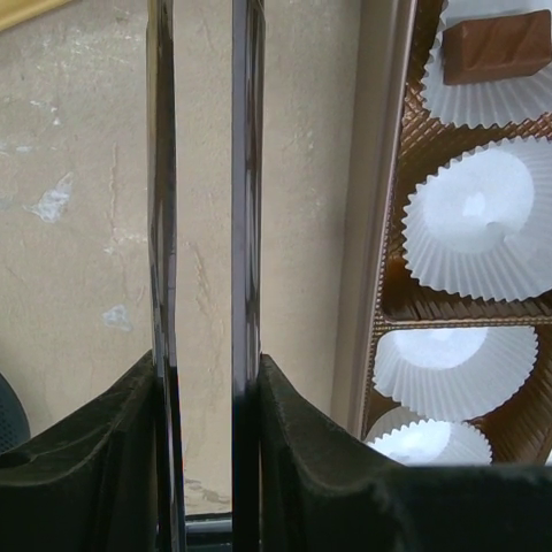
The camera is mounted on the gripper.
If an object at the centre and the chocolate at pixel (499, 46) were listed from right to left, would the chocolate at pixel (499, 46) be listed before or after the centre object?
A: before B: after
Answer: A: before
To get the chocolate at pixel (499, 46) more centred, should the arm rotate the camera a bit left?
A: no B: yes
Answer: A: no
